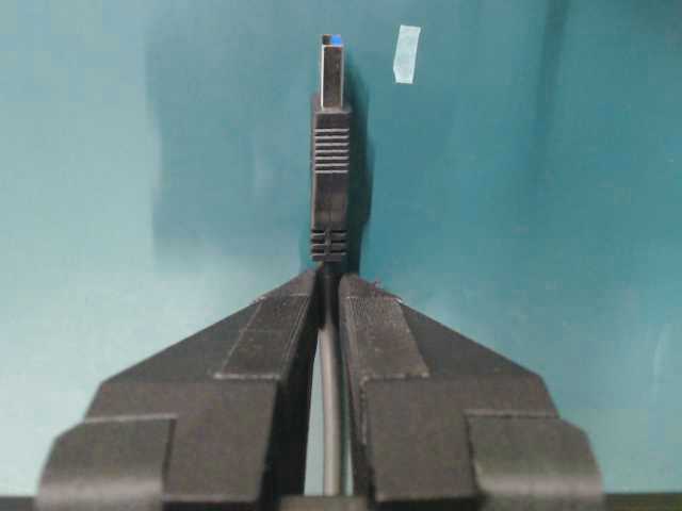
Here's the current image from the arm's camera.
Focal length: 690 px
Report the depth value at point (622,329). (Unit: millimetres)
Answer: Somewhere near 173mm.
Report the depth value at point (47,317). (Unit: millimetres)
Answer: Somewhere near 169mm.
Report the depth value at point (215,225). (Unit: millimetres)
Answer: Somewhere near 160mm.
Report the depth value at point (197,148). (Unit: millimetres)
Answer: Somewhere near 152mm.
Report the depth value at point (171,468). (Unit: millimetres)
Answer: Somewhere near 69mm.
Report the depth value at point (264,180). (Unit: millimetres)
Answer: Somewhere near 155mm.
